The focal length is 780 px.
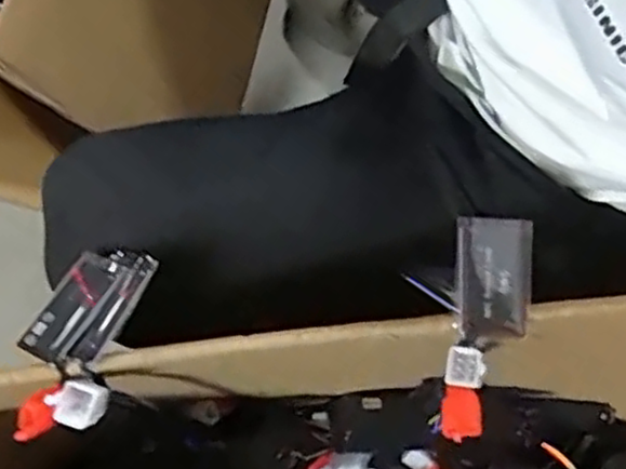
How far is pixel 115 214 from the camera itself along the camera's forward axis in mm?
398

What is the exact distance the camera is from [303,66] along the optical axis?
897 millimetres

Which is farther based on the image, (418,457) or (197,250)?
(418,457)

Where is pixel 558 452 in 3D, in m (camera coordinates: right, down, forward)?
(0.217, 0.192, 0.685)

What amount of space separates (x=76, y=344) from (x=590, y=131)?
26.1 cm

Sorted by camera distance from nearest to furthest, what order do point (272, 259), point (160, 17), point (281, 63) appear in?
1. point (272, 259)
2. point (160, 17)
3. point (281, 63)

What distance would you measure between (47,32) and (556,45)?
1.080 ft

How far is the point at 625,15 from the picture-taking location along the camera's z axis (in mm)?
288

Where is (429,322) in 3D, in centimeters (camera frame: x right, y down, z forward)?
(5.3, 4.0, 35.6)

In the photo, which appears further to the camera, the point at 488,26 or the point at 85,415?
the point at 488,26

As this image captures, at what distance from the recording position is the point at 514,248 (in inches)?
13.84

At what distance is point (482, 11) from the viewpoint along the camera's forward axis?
42.0cm

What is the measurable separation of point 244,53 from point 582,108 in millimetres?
360

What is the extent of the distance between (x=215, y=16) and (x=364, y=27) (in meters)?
0.26

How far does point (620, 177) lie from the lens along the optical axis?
387 mm

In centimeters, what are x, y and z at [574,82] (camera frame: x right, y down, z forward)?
(12.5, -7.2, 37.4)

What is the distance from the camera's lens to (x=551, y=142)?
40.5 cm

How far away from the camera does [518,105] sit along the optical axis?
1.373ft

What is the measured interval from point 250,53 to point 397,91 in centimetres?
17.6

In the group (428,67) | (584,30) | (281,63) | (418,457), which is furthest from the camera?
(281,63)

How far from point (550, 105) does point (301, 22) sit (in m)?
0.56

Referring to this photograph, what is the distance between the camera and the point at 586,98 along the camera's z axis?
373mm

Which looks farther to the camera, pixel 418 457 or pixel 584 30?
pixel 418 457
